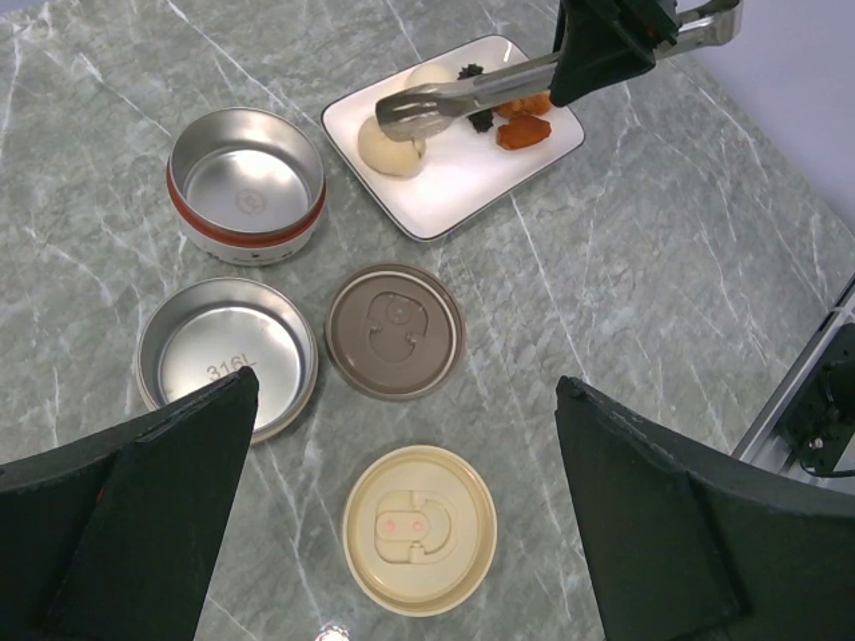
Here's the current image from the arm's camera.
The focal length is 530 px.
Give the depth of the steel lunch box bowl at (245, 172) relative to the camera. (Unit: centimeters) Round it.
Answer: 43
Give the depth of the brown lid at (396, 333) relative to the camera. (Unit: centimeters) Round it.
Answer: 44
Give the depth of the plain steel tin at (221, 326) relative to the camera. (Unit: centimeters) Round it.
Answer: 39
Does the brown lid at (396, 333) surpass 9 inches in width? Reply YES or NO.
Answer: NO
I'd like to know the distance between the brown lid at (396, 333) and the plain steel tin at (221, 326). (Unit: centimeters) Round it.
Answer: 14
